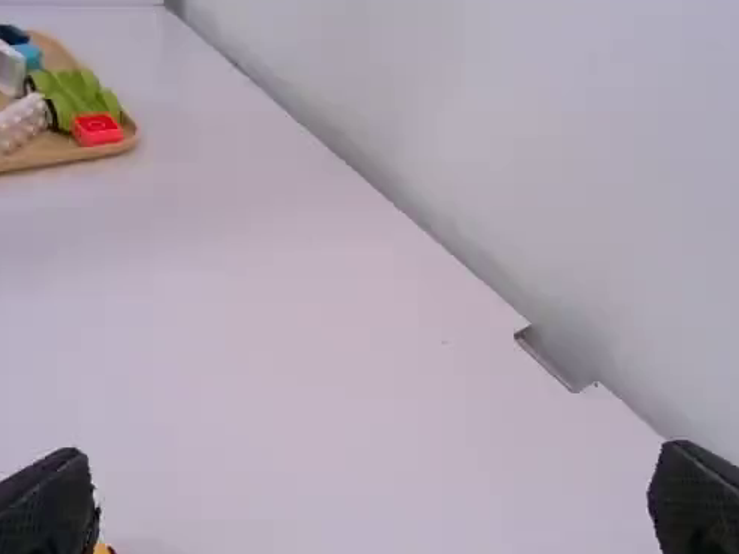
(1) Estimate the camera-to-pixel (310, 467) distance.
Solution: 33.5 centimeters.
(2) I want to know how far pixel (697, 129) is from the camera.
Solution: 37.4 centimeters.
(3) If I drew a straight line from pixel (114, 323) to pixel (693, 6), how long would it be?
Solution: 41.6 centimeters.
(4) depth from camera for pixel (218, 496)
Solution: 30.9 centimeters.
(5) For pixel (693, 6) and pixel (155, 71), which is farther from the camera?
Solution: Pixel (155, 71).
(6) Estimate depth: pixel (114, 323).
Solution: 38.1 centimeters.
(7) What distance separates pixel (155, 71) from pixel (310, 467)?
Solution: 53.3 centimeters.
